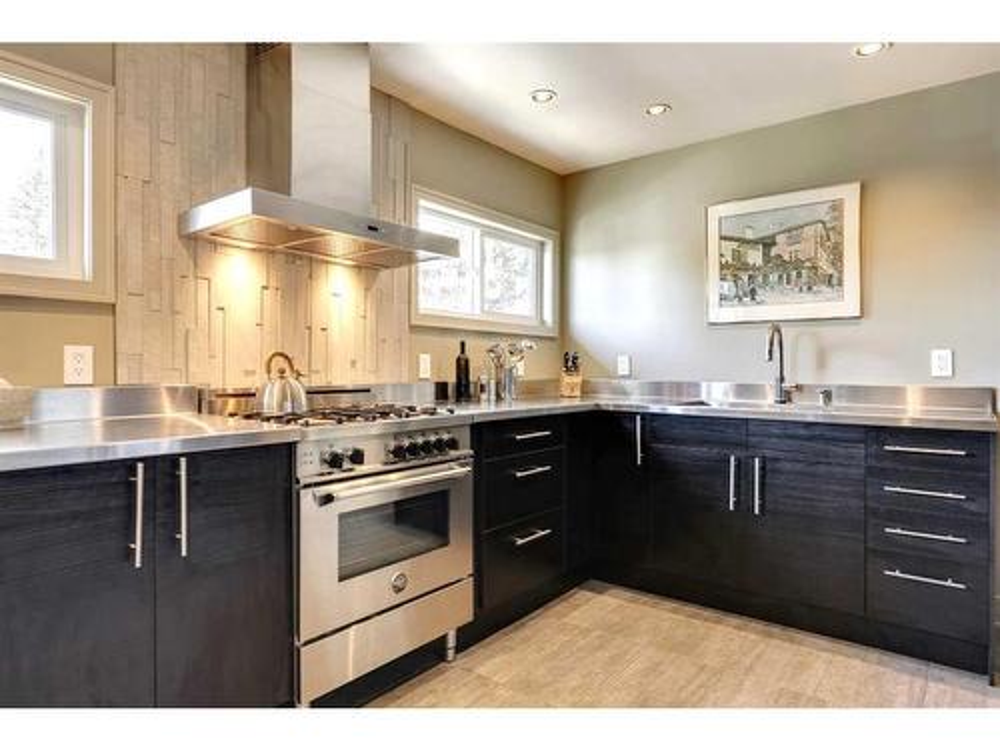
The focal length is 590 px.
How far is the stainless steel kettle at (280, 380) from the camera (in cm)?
202.1
